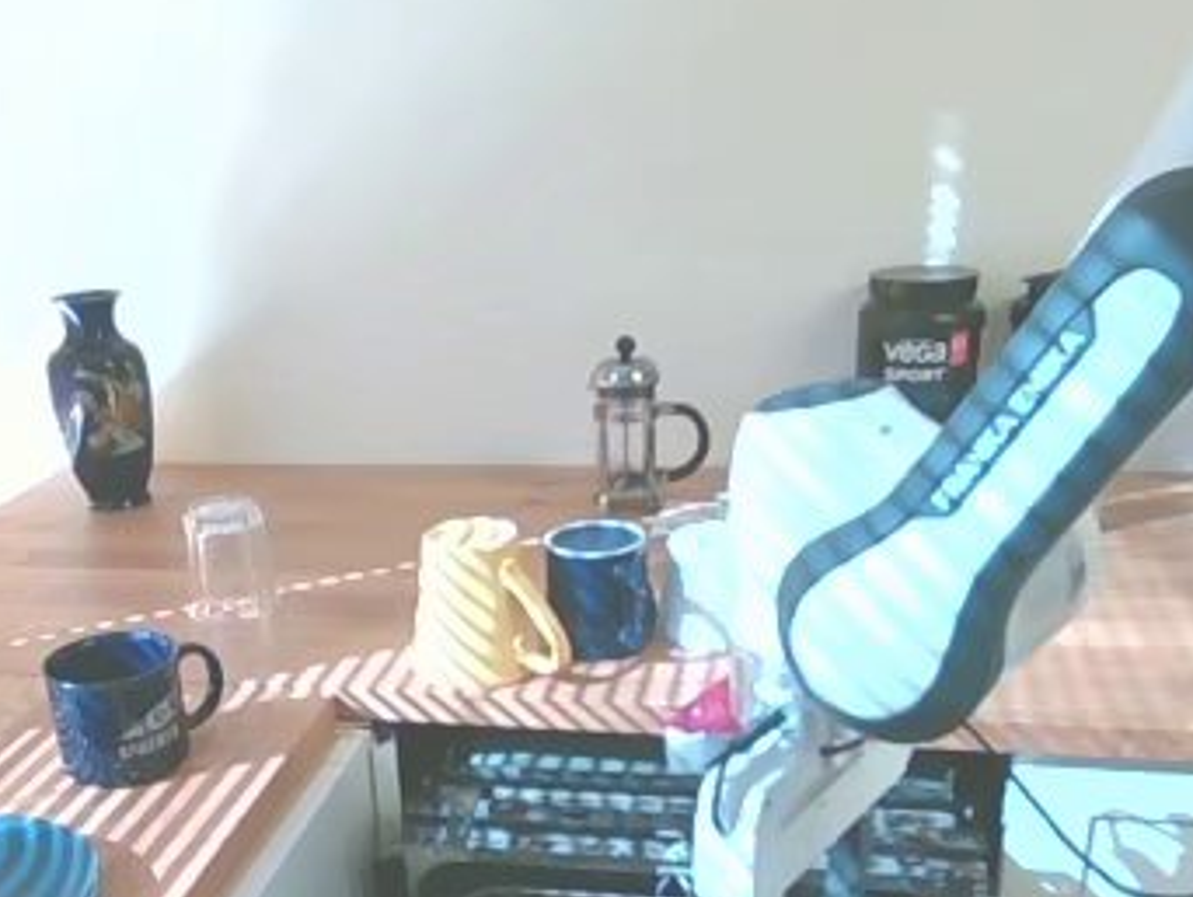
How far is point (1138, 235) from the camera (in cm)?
48.9
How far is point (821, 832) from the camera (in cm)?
75.8
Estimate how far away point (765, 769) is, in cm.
70.8
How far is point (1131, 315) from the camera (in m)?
0.495
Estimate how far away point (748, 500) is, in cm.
69.6
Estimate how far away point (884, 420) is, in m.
0.664
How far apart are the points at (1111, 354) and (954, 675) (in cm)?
13.7
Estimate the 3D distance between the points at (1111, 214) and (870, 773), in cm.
37.1
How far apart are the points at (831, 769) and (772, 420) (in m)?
0.203
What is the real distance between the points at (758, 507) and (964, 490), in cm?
15.5
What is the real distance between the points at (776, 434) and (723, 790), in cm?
17.8
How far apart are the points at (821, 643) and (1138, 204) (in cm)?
20.2
